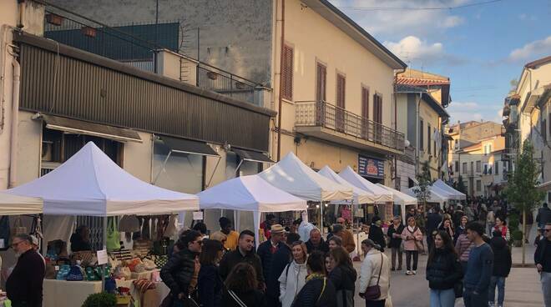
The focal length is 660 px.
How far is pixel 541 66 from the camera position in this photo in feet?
143

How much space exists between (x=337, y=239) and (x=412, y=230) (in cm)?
910

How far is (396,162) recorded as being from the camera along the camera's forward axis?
35.9 m

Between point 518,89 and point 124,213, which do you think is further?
point 518,89

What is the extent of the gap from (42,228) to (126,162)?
3.28 meters

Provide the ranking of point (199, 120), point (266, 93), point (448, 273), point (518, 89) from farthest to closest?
point (518, 89) > point (266, 93) > point (199, 120) > point (448, 273)

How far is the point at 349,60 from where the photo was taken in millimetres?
28859

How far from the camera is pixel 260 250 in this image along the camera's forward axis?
9.20 m

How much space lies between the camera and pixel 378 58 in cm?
3344

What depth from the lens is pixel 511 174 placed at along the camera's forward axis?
22.1 m

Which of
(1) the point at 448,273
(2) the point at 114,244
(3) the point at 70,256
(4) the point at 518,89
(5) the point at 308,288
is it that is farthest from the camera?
(4) the point at 518,89

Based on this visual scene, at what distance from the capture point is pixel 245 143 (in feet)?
65.7

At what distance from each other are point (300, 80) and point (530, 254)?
9.88 meters

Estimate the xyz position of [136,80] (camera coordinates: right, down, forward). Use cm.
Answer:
(-322, -169, 1529)

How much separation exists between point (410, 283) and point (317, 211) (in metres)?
7.96

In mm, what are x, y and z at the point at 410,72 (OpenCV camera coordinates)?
(10752, -6491, 52562)

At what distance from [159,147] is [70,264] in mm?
6271

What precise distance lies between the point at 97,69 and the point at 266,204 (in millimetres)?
4693

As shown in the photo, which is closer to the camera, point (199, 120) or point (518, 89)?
point (199, 120)

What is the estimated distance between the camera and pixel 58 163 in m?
13.2

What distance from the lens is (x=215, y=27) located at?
21.7 m

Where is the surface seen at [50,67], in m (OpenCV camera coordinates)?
(-4.37, -1.66, 12.79)

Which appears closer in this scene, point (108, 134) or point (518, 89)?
point (108, 134)
